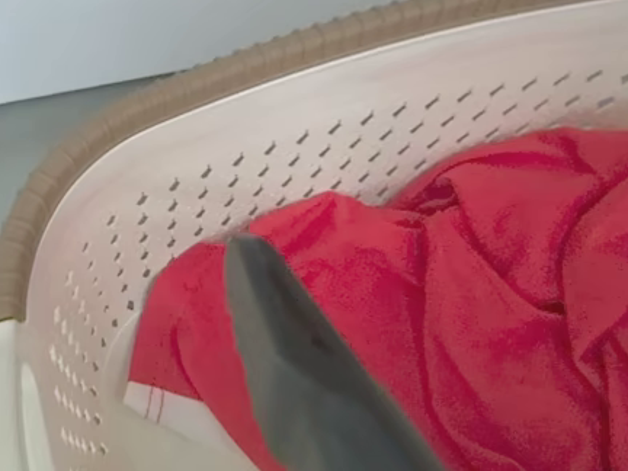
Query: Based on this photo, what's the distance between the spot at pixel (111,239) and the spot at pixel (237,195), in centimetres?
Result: Around 5.6 cm.
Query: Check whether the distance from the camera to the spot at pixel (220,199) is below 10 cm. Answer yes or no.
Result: No.
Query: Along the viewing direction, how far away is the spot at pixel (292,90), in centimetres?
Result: Around 24.0 cm.
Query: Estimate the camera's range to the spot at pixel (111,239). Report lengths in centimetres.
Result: Around 25.3 cm.
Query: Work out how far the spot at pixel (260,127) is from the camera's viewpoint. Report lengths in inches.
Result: Around 9.8 in.
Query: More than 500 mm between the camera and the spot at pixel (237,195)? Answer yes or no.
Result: No.
